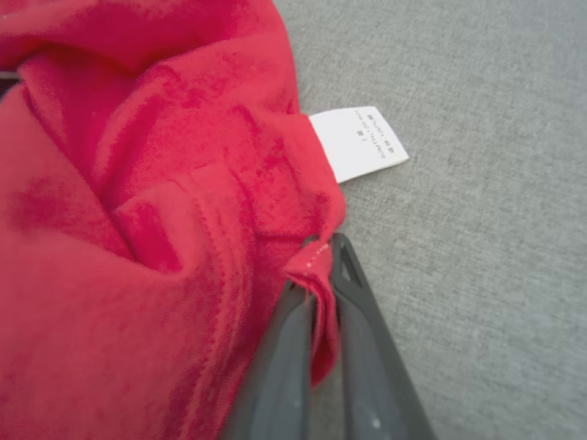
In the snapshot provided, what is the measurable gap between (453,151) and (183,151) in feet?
0.336

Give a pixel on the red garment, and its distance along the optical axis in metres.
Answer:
[125, 232], 0.101 metres

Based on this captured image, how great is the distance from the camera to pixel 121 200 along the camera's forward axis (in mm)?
110

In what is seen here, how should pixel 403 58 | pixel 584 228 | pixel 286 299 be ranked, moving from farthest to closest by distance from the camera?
1. pixel 403 58
2. pixel 584 228
3. pixel 286 299

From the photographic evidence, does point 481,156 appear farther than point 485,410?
Yes

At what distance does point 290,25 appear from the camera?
5.90 inches

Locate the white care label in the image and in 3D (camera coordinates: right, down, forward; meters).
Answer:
(359,143), at (0.025, -0.029, 0.113)

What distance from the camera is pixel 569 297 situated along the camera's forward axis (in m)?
0.088

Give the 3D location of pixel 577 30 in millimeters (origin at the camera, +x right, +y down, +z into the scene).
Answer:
(154, -103, 146)

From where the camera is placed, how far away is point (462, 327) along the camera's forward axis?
0.087 metres

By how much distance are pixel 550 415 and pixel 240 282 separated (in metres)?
0.095

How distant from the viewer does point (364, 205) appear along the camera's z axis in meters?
0.105

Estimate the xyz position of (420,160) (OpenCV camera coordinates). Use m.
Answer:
(0.048, -0.023, 0.111)

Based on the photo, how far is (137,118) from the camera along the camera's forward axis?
116 millimetres

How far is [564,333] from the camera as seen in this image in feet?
0.276

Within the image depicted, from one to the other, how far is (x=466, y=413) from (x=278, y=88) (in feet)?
0.408

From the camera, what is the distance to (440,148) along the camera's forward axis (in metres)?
0.113

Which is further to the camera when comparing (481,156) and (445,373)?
(481,156)

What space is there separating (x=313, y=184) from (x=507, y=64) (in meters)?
0.118
